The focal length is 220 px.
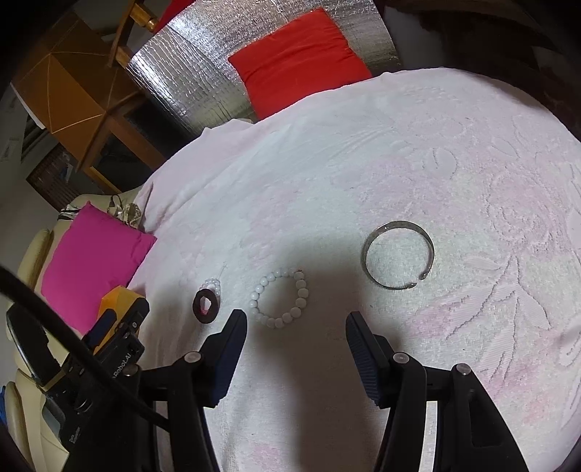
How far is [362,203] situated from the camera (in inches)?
8.72

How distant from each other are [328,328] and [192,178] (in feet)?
1.74

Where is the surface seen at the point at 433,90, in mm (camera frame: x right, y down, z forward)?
(267, -315, 273)

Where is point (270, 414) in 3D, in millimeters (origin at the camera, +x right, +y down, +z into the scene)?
(-21, 139, 159)

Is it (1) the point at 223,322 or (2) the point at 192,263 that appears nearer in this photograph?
(1) the point at 223,322

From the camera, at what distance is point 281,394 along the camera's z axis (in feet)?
0.54

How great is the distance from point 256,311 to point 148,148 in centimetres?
90.7

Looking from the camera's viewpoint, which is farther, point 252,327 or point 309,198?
point 309,198

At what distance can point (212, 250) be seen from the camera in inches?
12.79

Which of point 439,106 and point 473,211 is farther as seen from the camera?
point 439,106

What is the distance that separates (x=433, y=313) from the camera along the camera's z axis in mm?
138

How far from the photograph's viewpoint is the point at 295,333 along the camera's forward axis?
0.620ft

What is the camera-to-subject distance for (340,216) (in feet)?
0.75

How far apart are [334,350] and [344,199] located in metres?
0.16

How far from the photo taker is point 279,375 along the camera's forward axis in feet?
0.57

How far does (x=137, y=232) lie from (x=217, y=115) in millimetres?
638

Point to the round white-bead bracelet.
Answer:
(278, 297)

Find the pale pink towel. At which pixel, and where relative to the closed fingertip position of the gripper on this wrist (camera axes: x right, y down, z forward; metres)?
(399, 163), offset (0.123, -0.145, 0.095)

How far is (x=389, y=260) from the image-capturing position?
0.18 metres
